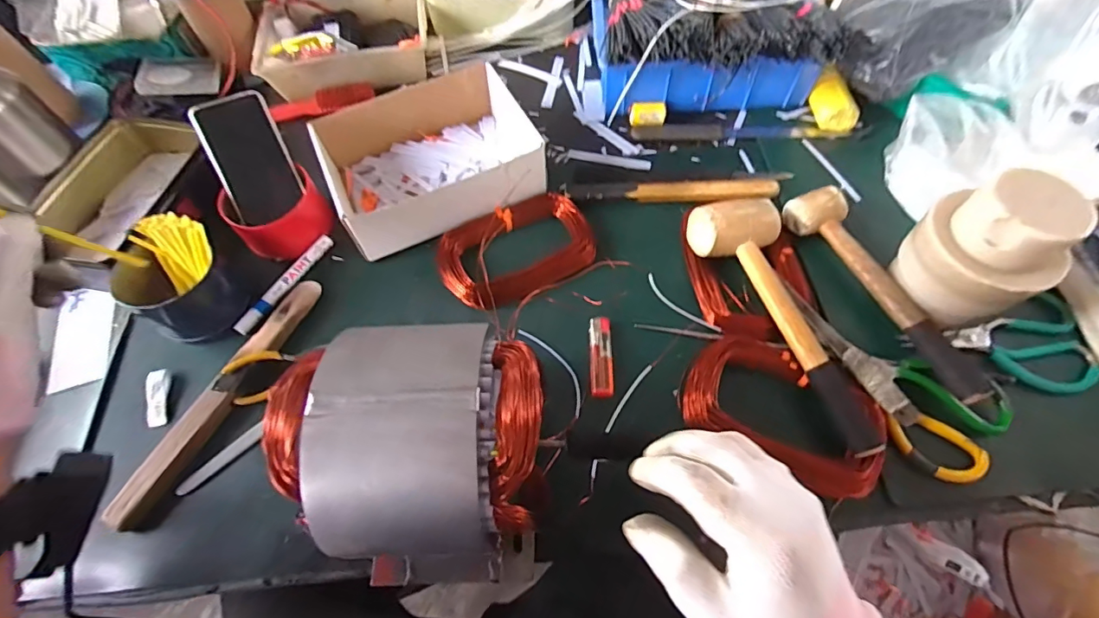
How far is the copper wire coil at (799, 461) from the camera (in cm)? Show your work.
Opposite edges: (690, 364), (882, 466)
Physical size ≈ 20.8 cm
Size in pixels = sqrt((882 - 690)^2 + (466 - 364)^2) = 217 px
Focal length ≈ 490 px
Depth = focal length * physical size / size in pixels = 490 * 20.8 / 217 = 47.0 cm
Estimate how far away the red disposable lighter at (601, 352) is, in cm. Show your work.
Opposite edges: (600, 316), (602, 398)
Physical size ≈ 8.5 cm
Size in pixels = sqrt((602 - 600)^2 + (398 - 316)^2) = 82 px
Depth = focal length * physical size / size in pixels = 490 * 8.5 / 82 = 50.8 cm
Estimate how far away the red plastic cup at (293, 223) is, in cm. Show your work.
Opposite edges: (216, 198), (333, 223)
Physical size ≈ 14.0 cm
Size in pixels = sqrt((333 - 216)^2 + (223 - 198)^2) = 120 px
Depth = focal length * physical size / size in pixels = 490 * 14.0 / 120 = 57.2 cm
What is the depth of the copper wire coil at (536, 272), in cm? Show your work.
Opposite edges: (444, 285), (585, 218)
Physical size ≈ 18.2 cm
Size in pixels = sqrt((585 - 444)^2 + (285 - 218)^2) = 156 px
Depth = focal length * physical size / size in pixels = 490 * 18.2 / 156 = 57.2 cm
